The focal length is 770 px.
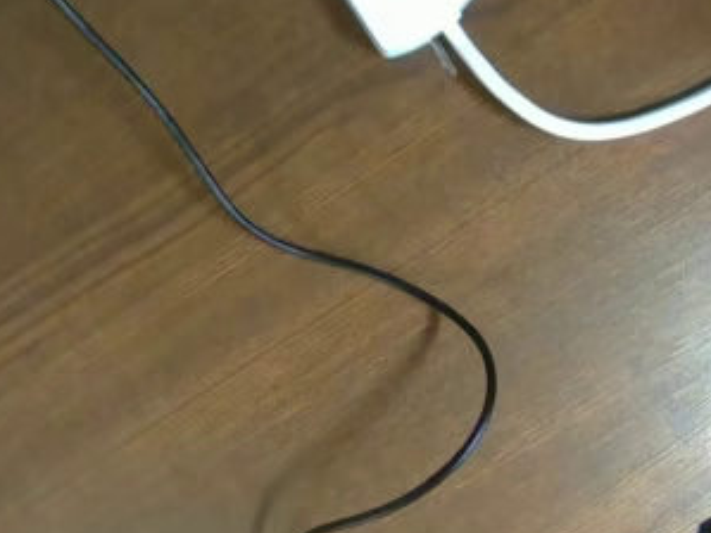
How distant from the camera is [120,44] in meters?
0.378

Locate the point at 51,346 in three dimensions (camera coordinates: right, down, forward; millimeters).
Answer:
(-156, 41, 389)

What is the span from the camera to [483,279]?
37.8cm

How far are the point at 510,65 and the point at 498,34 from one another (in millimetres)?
16

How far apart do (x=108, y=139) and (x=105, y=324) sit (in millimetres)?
93

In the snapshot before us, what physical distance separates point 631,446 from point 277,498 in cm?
17.7

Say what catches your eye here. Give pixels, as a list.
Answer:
- cable (284, 246)

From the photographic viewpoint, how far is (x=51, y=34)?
379mm

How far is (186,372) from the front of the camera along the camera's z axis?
0.387m

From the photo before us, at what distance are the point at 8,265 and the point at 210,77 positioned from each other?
141 mm

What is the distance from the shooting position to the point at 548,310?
14.87 inches

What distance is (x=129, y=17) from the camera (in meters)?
0.377

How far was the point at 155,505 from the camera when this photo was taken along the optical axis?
393 millimetres

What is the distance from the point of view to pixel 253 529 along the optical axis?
391 millimetres

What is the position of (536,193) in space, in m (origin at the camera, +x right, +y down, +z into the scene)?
(0.086, -0.035, 0.374)
